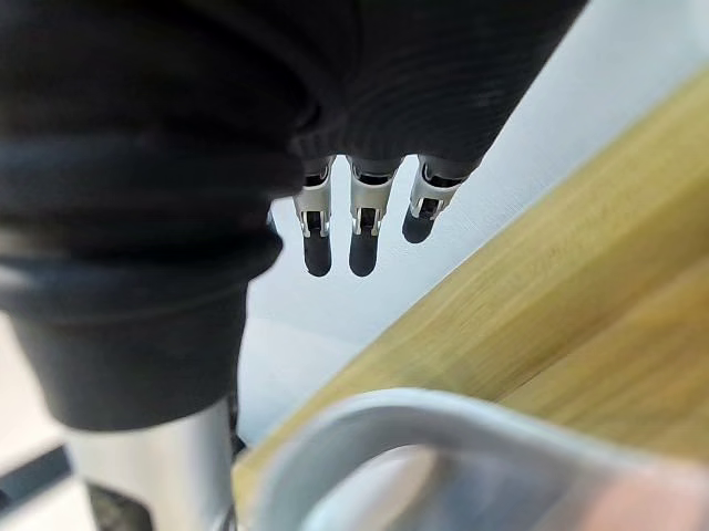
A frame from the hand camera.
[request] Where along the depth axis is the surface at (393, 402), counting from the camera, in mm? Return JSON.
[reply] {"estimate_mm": 177}
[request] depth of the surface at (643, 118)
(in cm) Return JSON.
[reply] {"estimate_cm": 14.7}
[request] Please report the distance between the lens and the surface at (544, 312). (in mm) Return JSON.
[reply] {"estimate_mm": 168}
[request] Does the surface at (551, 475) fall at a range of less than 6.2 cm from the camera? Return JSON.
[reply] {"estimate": false}
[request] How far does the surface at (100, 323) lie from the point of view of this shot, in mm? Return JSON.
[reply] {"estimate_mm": 44}
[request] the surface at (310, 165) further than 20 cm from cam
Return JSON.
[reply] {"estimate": false}
